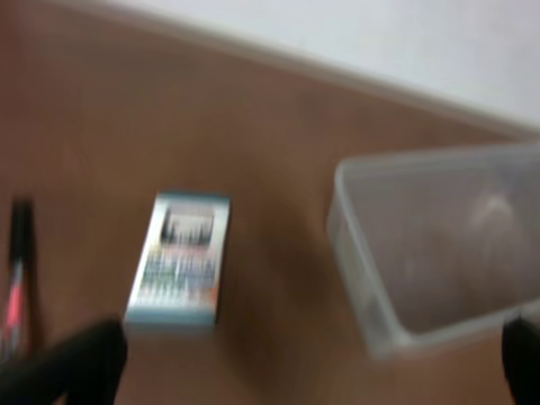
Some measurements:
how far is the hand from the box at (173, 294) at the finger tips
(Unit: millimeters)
281 mm.
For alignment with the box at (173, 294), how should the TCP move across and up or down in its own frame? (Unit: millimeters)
The alignment correction needed for the box at (173, 294) in gripper coordinates is 139 mm to the left and 150 mm down.
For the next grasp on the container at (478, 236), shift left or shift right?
Right, judging by the image.
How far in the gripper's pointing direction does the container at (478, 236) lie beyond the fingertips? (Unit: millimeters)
About 345 mm.
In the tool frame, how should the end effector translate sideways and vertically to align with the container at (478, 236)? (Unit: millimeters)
Move the gripper 203 mm to the right and 182 mm down.
